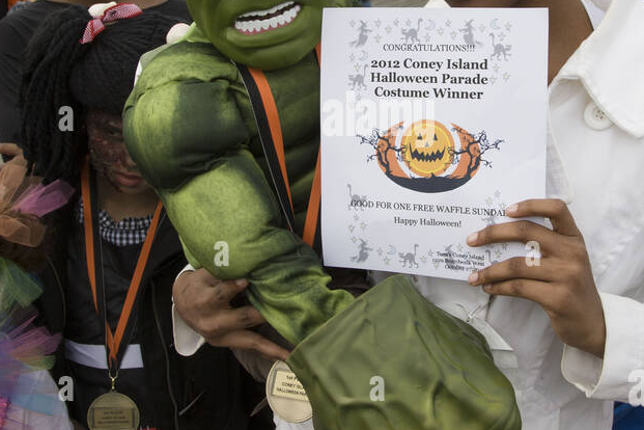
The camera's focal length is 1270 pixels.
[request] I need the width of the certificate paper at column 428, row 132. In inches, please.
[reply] About 8.7 inches, judging by the image.
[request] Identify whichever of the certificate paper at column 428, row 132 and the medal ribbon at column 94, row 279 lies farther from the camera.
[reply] The medal ribbon.
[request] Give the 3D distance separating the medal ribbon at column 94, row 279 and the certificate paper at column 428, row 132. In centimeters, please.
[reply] Straight line: 77.3 centimeters.
